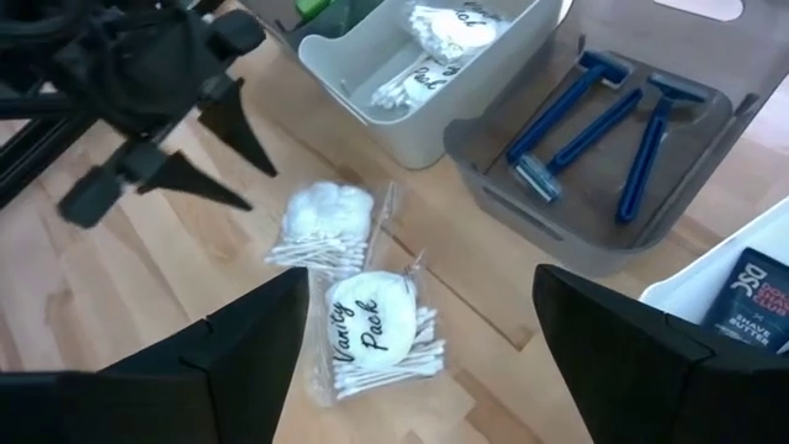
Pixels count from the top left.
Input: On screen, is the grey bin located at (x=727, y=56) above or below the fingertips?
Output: The grey bin located at (x=727, y=56) appears above the fingertips in the 2D image.
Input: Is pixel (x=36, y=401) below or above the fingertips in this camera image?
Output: In the camera image, pixel (x=36, y=401) is below the fingertips.
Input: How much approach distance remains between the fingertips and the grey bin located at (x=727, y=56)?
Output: Approximately 20.4 centimetres.
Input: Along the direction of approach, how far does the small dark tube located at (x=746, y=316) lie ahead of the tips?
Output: About 9.5 centimetres along the axis.
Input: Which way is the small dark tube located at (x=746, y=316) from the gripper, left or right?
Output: Right, no doubt.
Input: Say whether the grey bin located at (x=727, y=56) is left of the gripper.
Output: No.
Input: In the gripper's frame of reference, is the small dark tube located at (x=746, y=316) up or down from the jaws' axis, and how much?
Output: Go 7.3 centimetres down.
